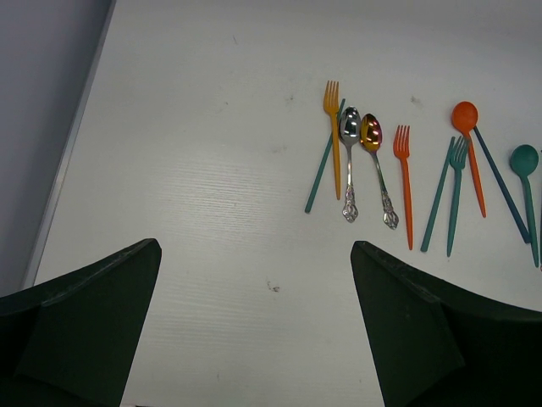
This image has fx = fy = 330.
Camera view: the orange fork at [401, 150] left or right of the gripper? Right.
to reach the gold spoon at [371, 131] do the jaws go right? yes
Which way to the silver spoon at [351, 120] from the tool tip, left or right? I'd say right.
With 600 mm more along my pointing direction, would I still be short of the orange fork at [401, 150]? no
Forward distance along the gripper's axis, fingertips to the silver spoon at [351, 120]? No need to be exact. That'd be 30 cm.
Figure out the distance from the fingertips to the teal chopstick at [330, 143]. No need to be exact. 35 cm.
